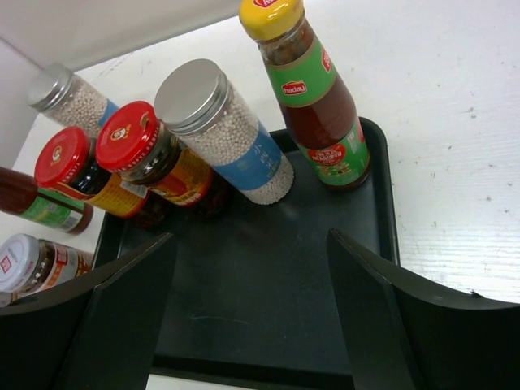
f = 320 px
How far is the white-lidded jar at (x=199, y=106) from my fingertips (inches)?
4.2 inches

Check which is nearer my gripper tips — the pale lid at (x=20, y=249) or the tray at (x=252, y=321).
the tray

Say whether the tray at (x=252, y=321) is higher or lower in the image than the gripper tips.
lower

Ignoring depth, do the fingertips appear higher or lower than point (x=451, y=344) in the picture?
higher

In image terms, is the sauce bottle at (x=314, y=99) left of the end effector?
nope

